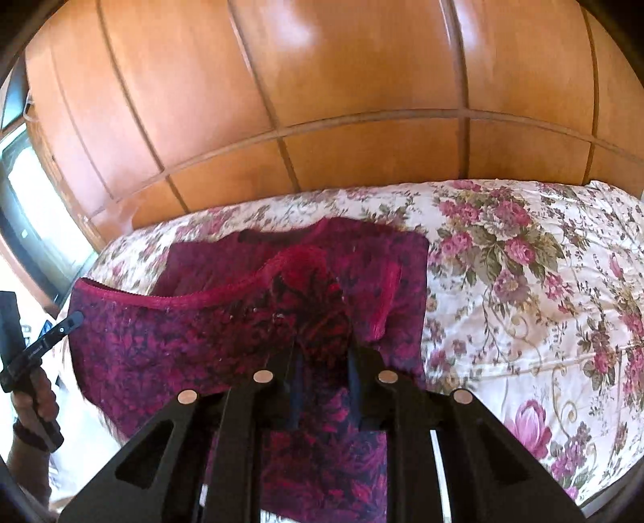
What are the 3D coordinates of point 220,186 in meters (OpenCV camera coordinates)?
(-0.276, -0.220, 0.599)

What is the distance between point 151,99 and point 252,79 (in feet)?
1.003

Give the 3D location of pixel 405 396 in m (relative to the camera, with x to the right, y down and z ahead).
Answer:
(0.025, 0.040, 0.066)

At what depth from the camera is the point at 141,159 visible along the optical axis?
54.8cm

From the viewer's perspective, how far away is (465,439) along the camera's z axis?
0.150 ft

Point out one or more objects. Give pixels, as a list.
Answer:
- garment (181, 342)
- window (24, 193)

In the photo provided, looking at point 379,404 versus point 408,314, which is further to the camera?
point 408,314

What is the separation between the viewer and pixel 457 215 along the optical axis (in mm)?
363

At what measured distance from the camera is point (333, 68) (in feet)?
1.173

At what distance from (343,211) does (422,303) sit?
24.5cm

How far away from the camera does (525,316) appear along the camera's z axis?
0.734 ft

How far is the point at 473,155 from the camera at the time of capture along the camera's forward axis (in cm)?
43.0

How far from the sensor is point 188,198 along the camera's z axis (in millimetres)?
643

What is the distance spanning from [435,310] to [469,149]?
390mm

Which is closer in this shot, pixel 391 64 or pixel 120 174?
pixel 391 64

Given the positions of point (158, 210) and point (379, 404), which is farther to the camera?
point (158, 210)

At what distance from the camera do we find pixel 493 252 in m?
0.300

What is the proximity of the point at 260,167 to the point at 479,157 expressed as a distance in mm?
514
